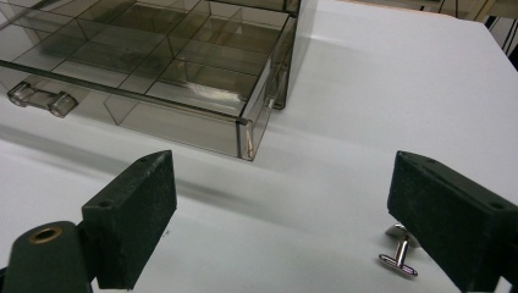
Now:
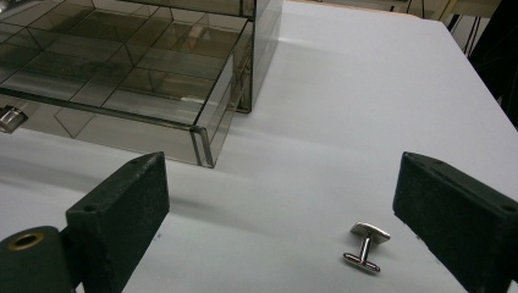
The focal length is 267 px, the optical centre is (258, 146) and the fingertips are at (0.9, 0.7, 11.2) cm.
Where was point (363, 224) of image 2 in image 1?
[401, 226]
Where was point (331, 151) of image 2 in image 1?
[365, 152]
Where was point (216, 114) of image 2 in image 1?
[254, 109]
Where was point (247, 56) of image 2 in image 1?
[284, 53]
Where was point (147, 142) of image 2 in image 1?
[188, 132]
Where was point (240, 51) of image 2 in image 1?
[278, 48]
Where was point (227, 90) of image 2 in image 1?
[264, 86]
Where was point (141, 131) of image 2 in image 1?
[183, 121]
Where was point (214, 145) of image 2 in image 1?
[254, 139]
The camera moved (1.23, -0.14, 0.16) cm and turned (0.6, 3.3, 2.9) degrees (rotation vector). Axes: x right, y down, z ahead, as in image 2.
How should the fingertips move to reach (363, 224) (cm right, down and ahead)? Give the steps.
In image 1: (401, 226)
Lens distortion: small
With the camera's turn undone = (401, 226) rotated by (-0.6, -3.3, -2.9) degrees = (386, 220)
Shift in x = 386 - 363 = 23 px
Pixels from centre = 386 - 258 = 128 px
Depth = (focal length * move right - pixels from centre * move ahead) / shift = (267 * 1.23 - 128 * 0.16) / 23 = (328.41 - 20.48) / 23 = 307.93 / 23 = 13.4 cm
Right of the camera = (x - centre x) * depth / focal length = (363 - 258) * 13.4 / 267 = 5.3 cm
Down from the camera = (y - centre y) * depth / focal length = (224 - 146) * 13.4 / 267 = 3.9 cm
Offset = (right, down, depth) - fingertips = (5.3, 3.9, 13.4) - (0.9, 0.7, 11.2) = (4.4, 3.2, 2.2) cm
Would the fingertips close on that exact spot? no
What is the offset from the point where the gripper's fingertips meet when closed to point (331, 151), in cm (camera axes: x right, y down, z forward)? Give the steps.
In image 1: (365, 152)
Lens distortion: small
With the camera's turn undone = (365, 152) rotated by (-0.6, -3.3, -2.9) degrees = (348, 150)
Shift in x = 348 - 331 = 17 px
Pixels from centre = 348 - 258 = 90 px
Depth = (focal length * move right - pixels from centre * move ahead) / shift = (267 * 1.23 - 90 * 0.16) / 17 = (328.41 - 14.4) / 17 = 314.01 / 17 = 18.5 cm
Right of the camera = (x - centre x) * depth / focal length = (331 - 258) * 18.5 / 267 = 5.1 cm
Down from the camera = (y - centre y) * depth / focal length = (151 - 146) * 18.5 / 267 = 0.3 cm
Offset = (right, down, depth) - fingertips = (5.1, 0.3, 18.5) - (0.9, 0.7, 11.2) = (4.2, -0.4, 7.3) cm
Would the fingertips close on that exact spot? no
